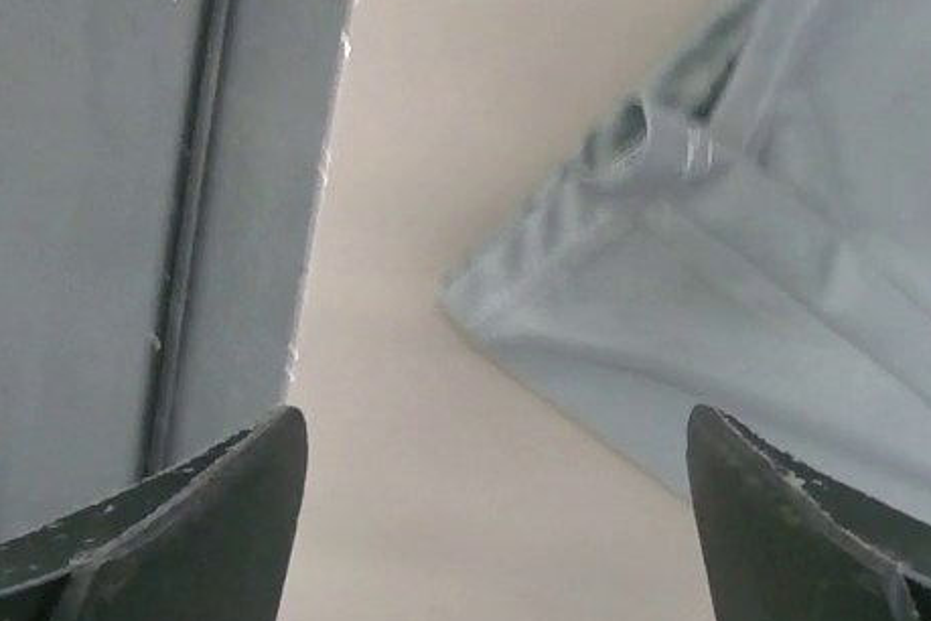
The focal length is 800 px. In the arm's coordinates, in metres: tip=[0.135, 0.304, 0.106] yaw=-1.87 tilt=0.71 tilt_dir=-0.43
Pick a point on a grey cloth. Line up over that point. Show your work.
Grey cloth: at (869, 226)
Where the gripper would land: (463, 324)
Offset right in the image ~ 0.128 m
Offset up in the image ~ 0.031 m
Image right, in the arm's axes = (cos(yaw), sin(yaw)) = (cos(-1.87), sin(-1.87)) = (-0.295, -0.956)
Image up, in the arm's axes = (-sin(yaw), cos(yaw)) = (0.956, -0.295)
Move = offset right * image right + offset up * image up = 0.128 * (-0.295, -0.956) + 0.031 * (0.956, -0.295) = (-0.008, -0.132) m
Target = tip + move = (0.135, 0.304) + (-0.008, -0.132) = (0.127, 0.172) m
Length of the move = sqrt((-0.008)**2 + (-0.132)**2) = 0.132 m
Lined up already (within 0.02 m)? 0.132 >= 0.02, so no
